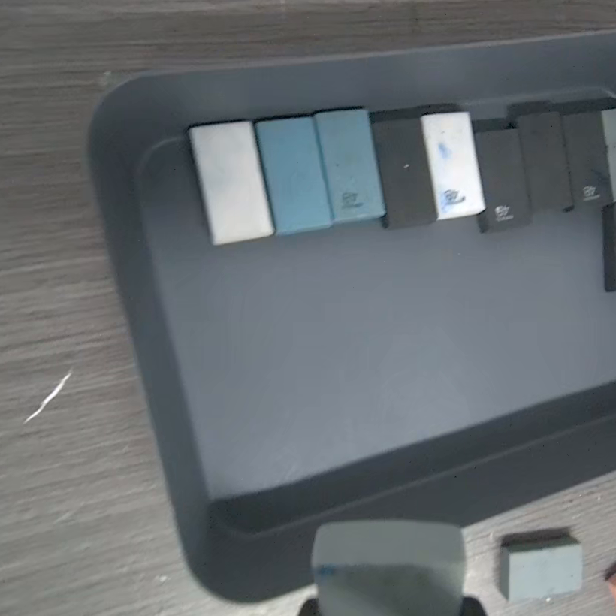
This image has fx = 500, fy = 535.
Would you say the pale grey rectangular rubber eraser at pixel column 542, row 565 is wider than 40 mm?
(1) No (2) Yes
(1) No
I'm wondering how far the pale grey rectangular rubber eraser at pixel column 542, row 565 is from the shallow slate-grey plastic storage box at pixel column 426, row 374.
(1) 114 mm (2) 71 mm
(1) 114 mm
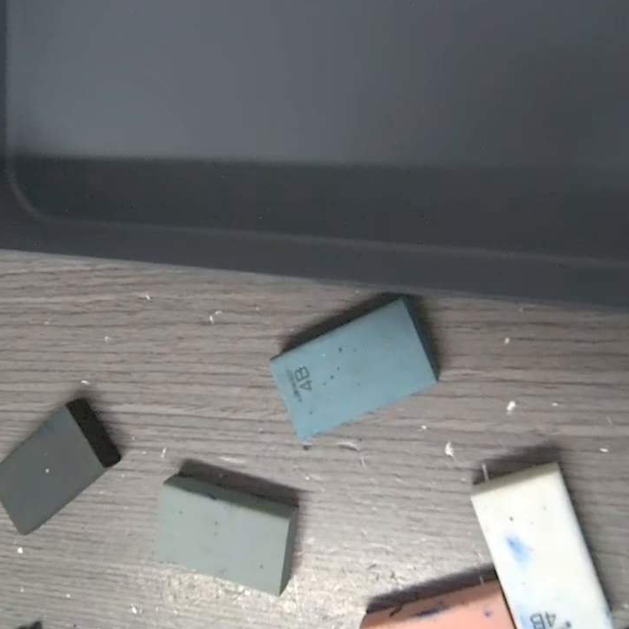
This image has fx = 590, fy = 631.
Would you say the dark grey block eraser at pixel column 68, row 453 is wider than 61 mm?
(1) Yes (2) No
(2) No
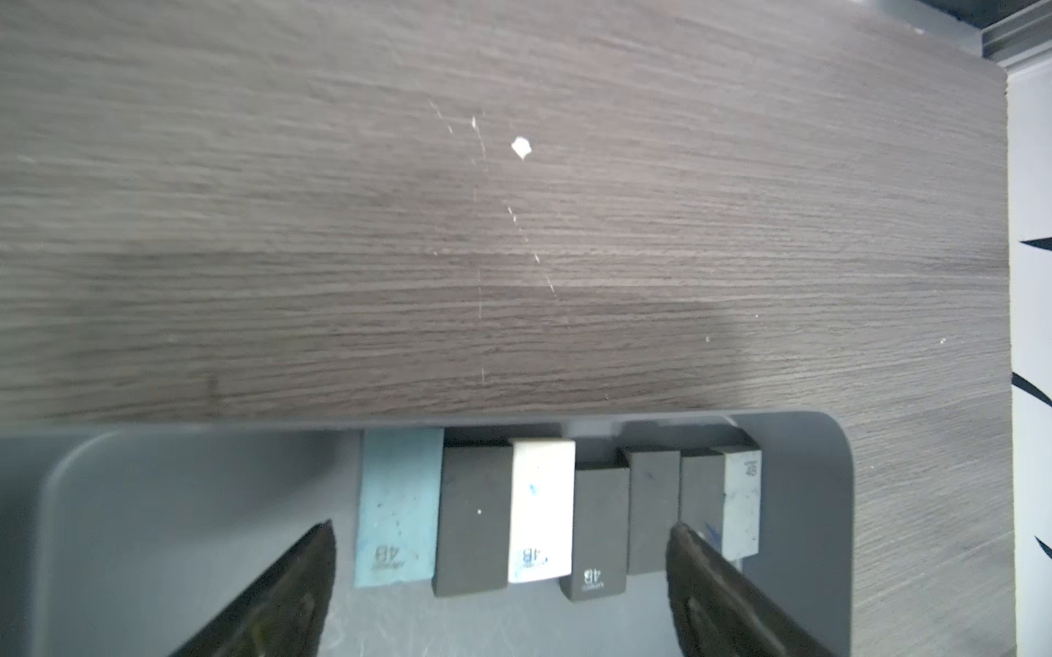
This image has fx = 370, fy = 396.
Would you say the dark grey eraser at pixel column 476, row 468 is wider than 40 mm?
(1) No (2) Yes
(1) No
